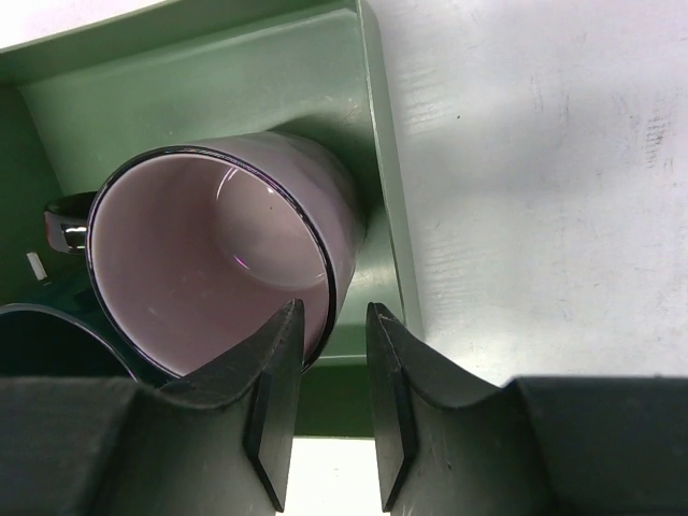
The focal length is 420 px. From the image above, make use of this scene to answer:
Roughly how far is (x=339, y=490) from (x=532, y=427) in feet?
0.952

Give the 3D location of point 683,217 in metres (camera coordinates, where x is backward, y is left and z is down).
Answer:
(-0.181, -0.147, -0.017)

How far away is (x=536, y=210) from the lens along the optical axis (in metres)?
0.192

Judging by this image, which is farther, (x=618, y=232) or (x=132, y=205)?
(x=618, y=232)

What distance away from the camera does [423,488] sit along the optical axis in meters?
0.063

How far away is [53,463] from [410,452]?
45 millimetres

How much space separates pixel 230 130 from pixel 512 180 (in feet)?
0.442

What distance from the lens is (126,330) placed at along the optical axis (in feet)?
0.502

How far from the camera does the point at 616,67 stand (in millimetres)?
166

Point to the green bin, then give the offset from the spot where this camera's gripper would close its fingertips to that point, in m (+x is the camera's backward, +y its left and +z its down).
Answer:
(215,97), offset (-0.052, 0.057, -0.095)

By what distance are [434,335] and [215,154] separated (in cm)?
15.3

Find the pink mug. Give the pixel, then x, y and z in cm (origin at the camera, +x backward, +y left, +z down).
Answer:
(204, 269), at (-19.6, 6.3, 0.6)

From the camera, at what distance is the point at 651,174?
177 millimetres

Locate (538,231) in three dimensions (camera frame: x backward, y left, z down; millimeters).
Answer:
(-195, -91, -12)

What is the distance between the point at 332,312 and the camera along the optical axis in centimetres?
13.2

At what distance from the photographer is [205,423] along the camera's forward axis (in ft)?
0.149

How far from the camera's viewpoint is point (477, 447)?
42 millimetres

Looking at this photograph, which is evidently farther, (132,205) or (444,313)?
(444,313)

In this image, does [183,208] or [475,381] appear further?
[183,208]
